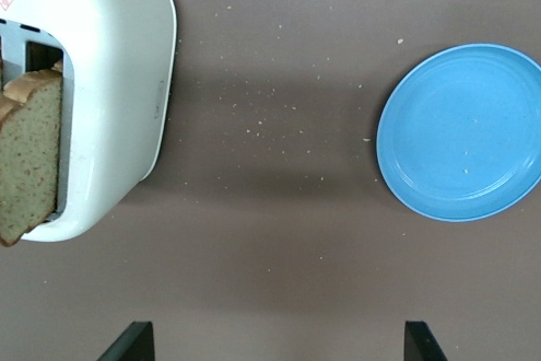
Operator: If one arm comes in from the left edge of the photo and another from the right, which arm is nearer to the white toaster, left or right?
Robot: left
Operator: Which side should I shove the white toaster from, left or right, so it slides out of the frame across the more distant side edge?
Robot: left
